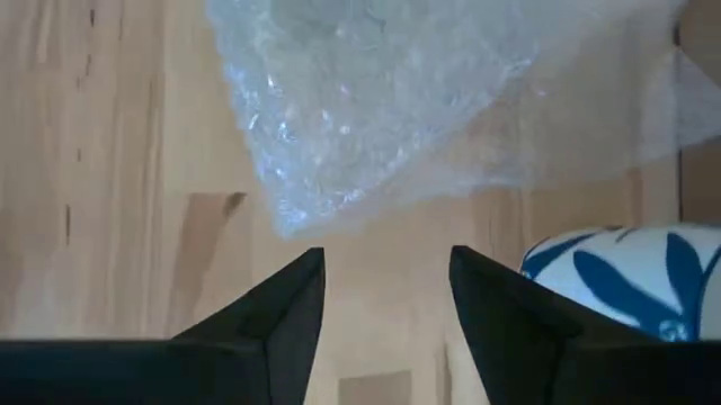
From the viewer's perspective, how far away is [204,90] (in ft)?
0.574

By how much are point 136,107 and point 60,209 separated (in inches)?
2.15

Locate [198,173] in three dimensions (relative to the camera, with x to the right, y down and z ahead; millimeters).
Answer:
(-75, -14, 171)

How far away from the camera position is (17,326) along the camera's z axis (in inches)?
5.77

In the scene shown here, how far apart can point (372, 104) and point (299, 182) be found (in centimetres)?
5.9

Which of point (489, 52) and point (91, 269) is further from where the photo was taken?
point (489, 52)

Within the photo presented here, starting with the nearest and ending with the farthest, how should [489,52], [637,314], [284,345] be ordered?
[284,345]
[637,314]
[489,52]

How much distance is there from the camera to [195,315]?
0.543 feet

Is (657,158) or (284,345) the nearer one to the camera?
(284,345)

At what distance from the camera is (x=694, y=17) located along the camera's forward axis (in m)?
0.278

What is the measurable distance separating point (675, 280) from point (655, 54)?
0.676ft

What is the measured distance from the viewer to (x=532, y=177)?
22.4cm

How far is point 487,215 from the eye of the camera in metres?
0.213

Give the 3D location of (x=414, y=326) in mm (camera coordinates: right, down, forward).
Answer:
(29, 65, 195)

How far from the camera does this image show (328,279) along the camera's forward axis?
184 mm

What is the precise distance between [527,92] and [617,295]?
12.9 centimetres

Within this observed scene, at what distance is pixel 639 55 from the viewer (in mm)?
260
